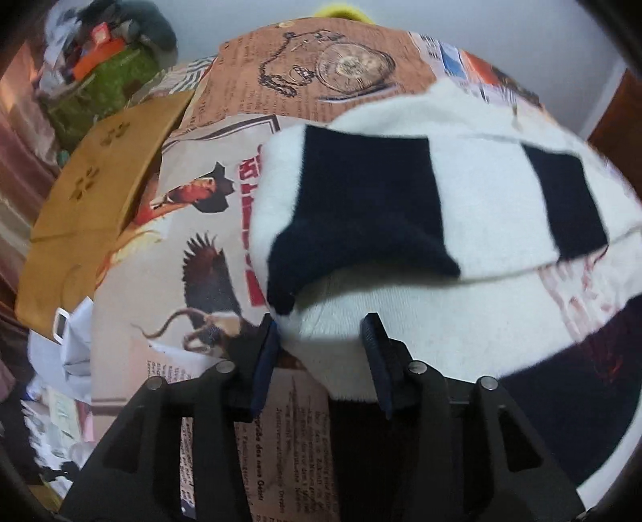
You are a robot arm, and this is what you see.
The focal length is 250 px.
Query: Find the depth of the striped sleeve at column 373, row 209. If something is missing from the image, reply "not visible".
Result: Around 14.2 centimeters.
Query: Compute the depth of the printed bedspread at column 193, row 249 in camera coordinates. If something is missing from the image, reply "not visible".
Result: Roughly 14.9 centimeters from the viewpoint.
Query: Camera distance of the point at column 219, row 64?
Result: It's 32.6 centimeters away.
